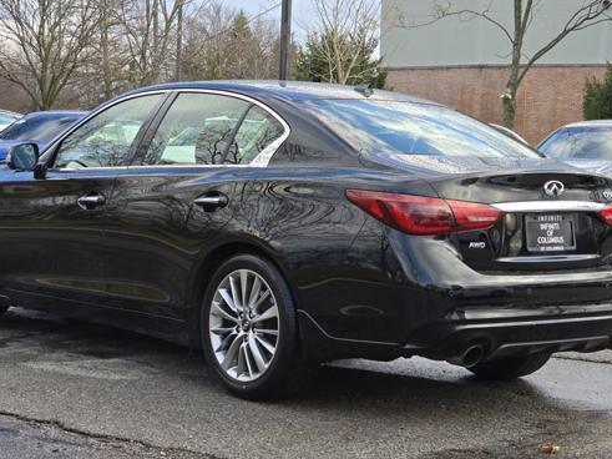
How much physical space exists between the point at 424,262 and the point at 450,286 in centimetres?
15

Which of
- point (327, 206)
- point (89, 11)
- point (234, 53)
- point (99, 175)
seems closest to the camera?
point (327, 206)

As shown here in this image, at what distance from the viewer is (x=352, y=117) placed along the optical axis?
557 centimetres

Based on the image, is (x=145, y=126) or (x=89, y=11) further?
(x=89, y=11)

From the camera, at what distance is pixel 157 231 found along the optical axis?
5755 millimetres

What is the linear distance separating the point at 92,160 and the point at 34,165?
508mm

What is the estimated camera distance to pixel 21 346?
6538 mm

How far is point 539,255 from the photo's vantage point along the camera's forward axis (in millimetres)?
5047

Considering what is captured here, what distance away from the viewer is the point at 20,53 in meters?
36.7

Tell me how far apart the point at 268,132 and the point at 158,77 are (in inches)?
1004

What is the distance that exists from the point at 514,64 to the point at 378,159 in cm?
1762

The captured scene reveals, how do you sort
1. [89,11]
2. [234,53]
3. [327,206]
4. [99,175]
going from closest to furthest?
[327,206] < [99,175] < [89,11] < [234,53]

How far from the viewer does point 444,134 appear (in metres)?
5.70

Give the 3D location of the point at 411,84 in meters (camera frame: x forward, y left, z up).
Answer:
(49.68, -4.86, 6.67)

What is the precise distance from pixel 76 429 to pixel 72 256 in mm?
1741

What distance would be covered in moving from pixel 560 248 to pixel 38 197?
3.17 meters

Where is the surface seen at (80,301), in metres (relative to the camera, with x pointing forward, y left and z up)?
(6.28, 1.32, -0.42)

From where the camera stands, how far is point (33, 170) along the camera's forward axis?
666 centimetres

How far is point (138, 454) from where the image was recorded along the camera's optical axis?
14.5 feet

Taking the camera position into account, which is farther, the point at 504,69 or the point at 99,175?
the point at 504,69

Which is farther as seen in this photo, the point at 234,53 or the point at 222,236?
the point at 234,53

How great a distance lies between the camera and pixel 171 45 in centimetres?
3013

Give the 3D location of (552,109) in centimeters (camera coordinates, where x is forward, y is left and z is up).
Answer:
(4546, -1033, 504)
